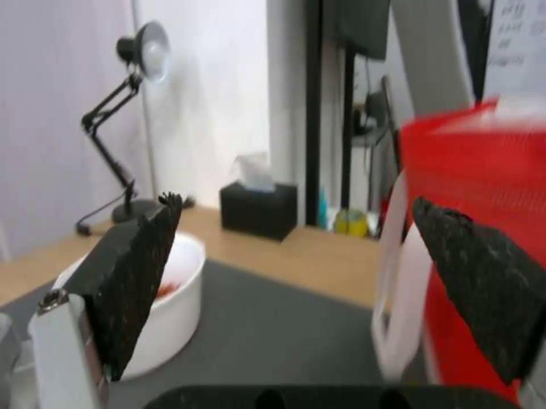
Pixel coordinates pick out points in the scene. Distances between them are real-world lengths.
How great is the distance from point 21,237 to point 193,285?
101.6cm

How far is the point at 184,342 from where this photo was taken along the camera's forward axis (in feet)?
1.459

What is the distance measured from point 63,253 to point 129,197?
238mm

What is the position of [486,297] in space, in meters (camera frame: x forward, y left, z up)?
(0.086, -0.067, -0.022)

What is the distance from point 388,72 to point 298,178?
2087mm

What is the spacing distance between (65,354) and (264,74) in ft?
2.685

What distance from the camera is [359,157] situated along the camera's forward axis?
6.059ft

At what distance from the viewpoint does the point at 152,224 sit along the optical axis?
0.099 metres

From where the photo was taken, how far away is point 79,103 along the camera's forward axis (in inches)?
44.84

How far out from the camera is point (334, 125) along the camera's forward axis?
56.86 inches

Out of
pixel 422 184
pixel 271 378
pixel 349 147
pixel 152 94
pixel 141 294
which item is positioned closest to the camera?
pixel 141 294

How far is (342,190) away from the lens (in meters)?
1.505

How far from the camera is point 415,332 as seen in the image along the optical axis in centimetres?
19.6

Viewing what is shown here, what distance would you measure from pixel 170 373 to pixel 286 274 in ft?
0.946

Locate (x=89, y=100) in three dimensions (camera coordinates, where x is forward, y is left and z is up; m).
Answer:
(1.123, 0.757, 0.321)

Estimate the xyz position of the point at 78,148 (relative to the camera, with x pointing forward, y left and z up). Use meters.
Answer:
(1.158, 0.824, 0.178)

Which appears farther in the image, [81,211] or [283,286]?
[81,211]

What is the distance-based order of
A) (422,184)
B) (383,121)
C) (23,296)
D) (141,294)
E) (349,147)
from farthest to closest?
(383,121) → (349,147) → (23,296) → (422,184) → (141,294)

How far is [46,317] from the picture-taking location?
0.064 m

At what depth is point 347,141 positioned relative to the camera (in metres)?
1.413

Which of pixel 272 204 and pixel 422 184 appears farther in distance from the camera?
pixel 272 204

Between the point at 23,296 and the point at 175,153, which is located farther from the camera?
the point at 175,153

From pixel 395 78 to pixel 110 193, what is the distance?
8.336 ft
